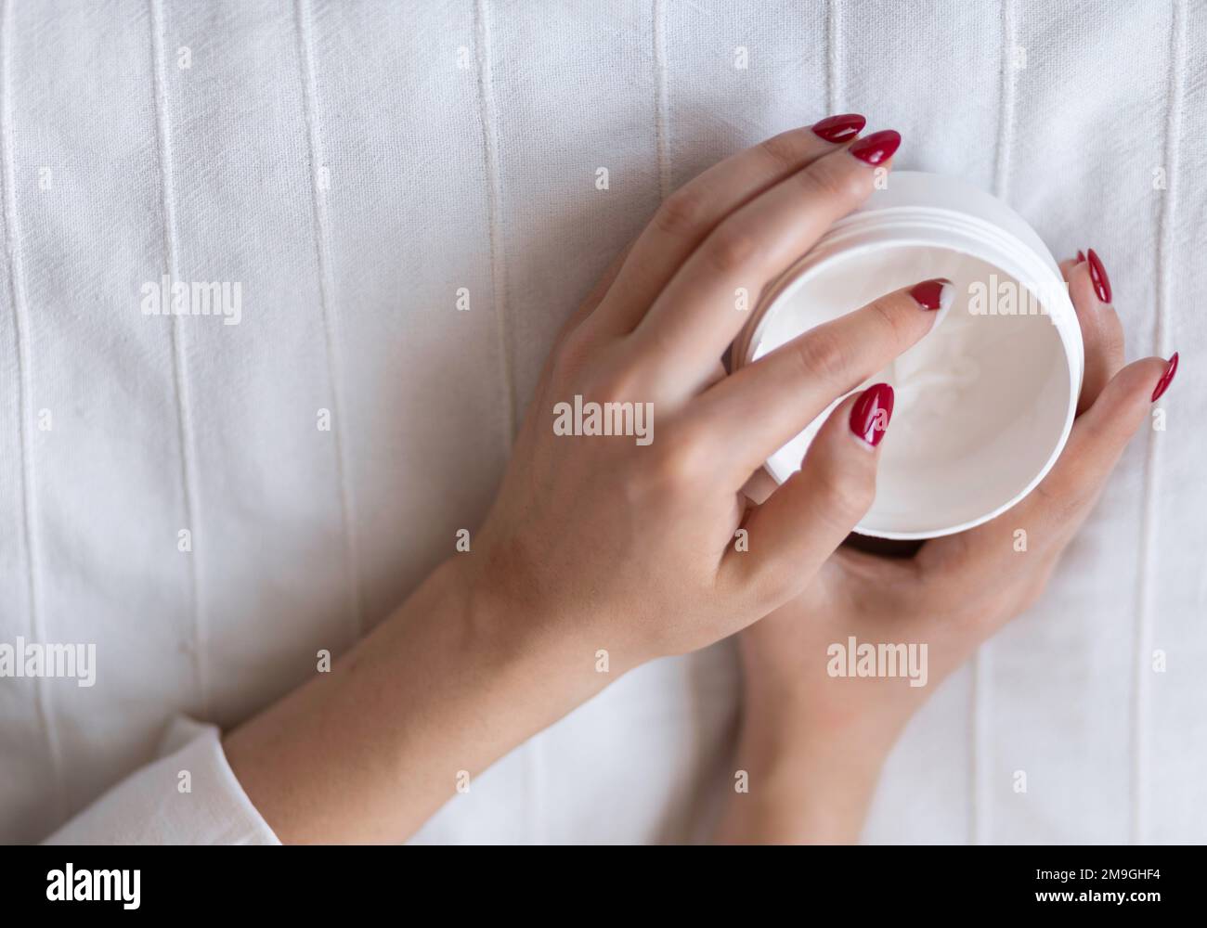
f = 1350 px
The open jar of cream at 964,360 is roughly 3.5 in across.
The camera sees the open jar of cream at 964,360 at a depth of 14.0 in.
